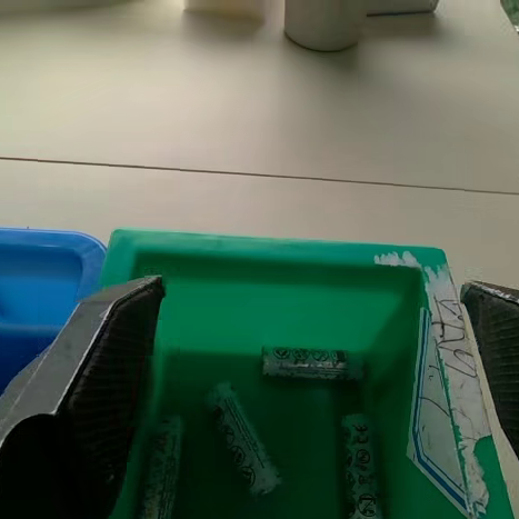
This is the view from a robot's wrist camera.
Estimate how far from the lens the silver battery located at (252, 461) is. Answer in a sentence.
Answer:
The distance from the camera to the silver battery located at (252, 461) is 17.4 cm.
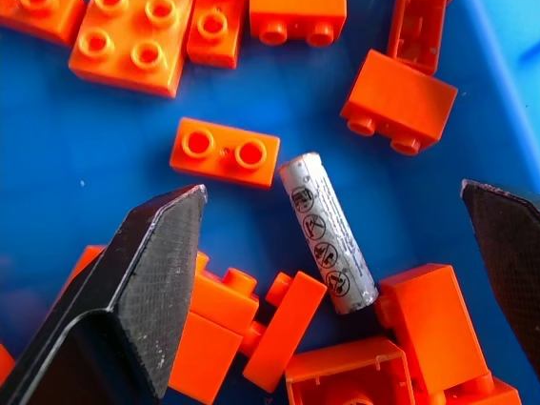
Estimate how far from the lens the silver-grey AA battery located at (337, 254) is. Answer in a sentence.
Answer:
The distance from the camera to the silver-grey AA battery located at (337, 254) is 11.2 cm.
